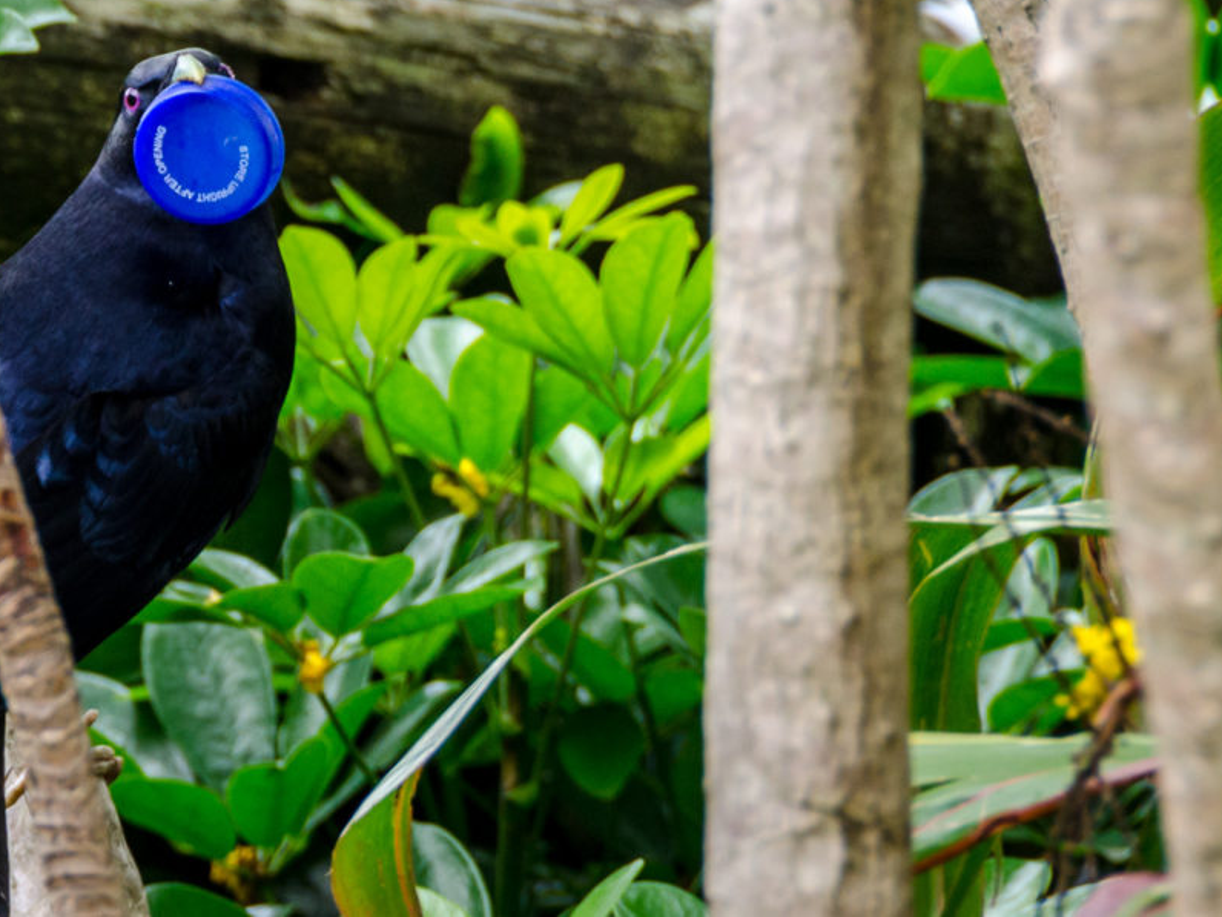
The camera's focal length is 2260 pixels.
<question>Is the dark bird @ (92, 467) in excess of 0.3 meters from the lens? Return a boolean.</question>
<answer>true</answer>
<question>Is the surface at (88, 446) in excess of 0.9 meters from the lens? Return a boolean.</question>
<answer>false</answer>
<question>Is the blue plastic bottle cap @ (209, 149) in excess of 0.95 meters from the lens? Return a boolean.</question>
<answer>false</answer>
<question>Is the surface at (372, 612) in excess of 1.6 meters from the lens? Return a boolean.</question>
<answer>false</answer>
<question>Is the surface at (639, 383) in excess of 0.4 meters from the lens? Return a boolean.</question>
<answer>true</answer>
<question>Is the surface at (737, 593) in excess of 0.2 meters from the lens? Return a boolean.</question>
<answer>true</answer>
